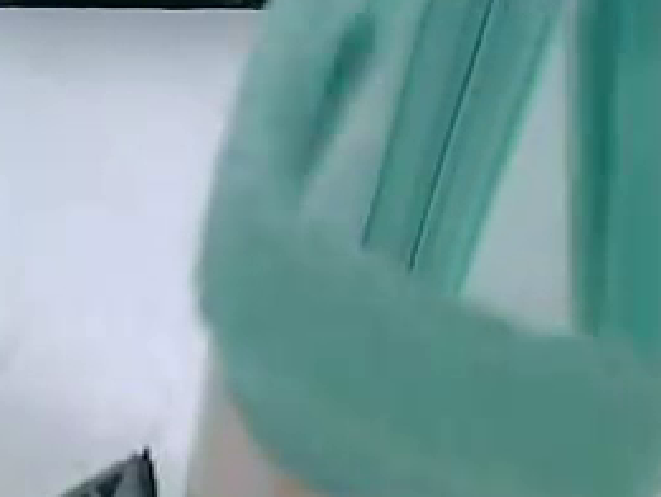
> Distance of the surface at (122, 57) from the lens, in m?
Approx. 0.460 meters
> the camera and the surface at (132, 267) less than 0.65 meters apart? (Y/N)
Y
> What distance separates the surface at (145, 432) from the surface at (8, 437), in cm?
Approx. 3.8 centimeters
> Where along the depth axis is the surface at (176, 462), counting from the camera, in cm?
Approx. 30.8 centimeters
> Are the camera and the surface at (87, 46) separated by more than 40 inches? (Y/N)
N
